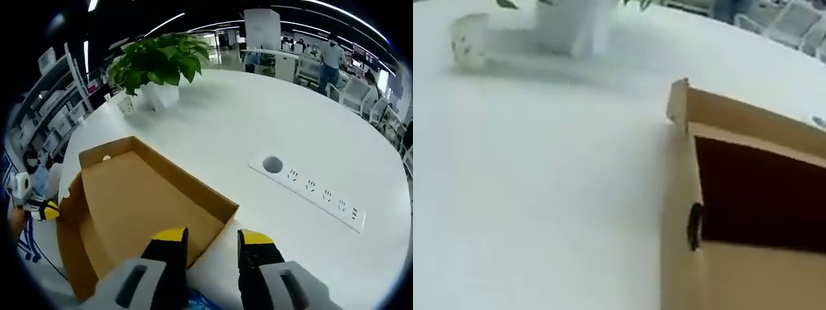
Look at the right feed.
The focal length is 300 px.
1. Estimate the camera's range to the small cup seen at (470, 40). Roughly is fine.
41 centimetres
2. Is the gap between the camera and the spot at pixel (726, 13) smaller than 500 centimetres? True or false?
true
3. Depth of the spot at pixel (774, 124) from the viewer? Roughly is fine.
33 centimetres
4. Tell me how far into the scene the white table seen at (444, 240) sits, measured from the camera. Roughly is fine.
22 centimetres
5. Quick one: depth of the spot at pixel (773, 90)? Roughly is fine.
53 centimetres
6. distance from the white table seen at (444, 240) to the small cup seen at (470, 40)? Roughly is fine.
33 centimetres
